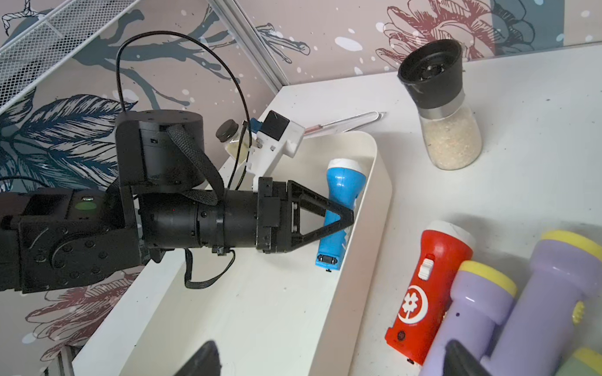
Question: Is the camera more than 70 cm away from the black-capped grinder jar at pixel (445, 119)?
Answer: no

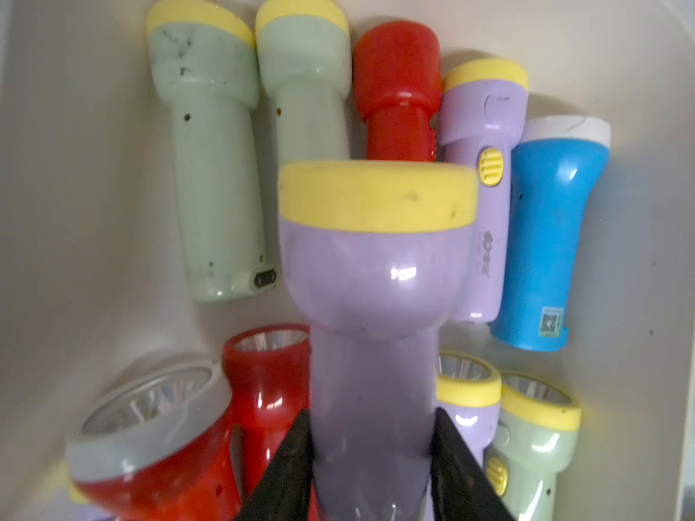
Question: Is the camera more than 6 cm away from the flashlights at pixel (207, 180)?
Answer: yes

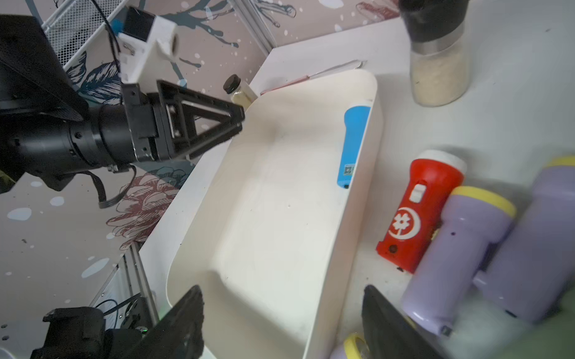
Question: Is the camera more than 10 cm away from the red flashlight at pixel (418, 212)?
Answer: yes

